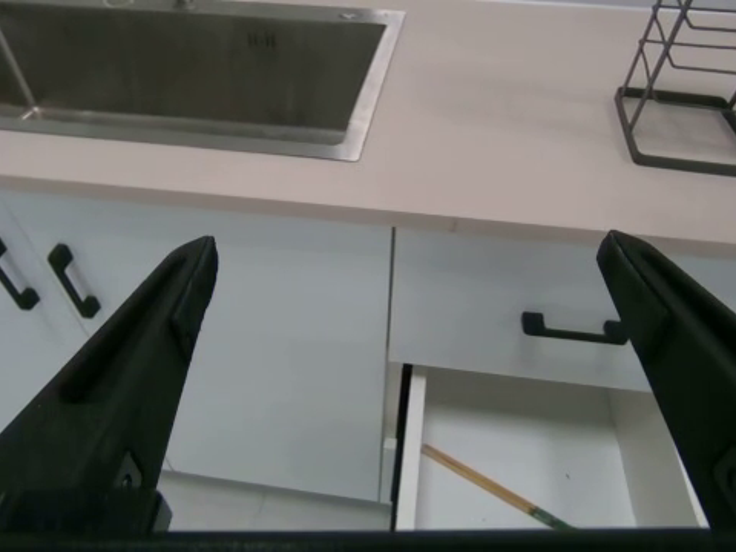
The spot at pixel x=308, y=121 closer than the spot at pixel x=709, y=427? no
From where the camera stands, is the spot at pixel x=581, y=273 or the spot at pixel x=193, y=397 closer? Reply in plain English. From the camera's viewpoint, the closer of the spot at pixel x=581, y=273 and the spot at pixel x=193, y=397 is the spot at pixel x=581, y=273.
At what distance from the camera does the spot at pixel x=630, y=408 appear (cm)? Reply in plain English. Relative to the camera, the spot at pixel x=630, y=408 sits at a depth of 69.6 cm.
